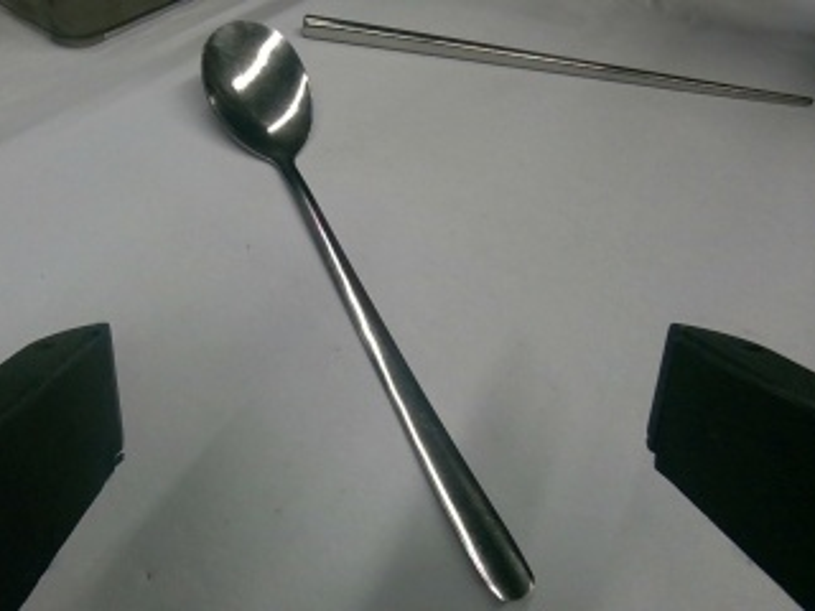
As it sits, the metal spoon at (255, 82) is 1.9 centimetres tall.
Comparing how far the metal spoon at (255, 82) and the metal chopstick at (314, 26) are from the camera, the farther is the metal chopstick.
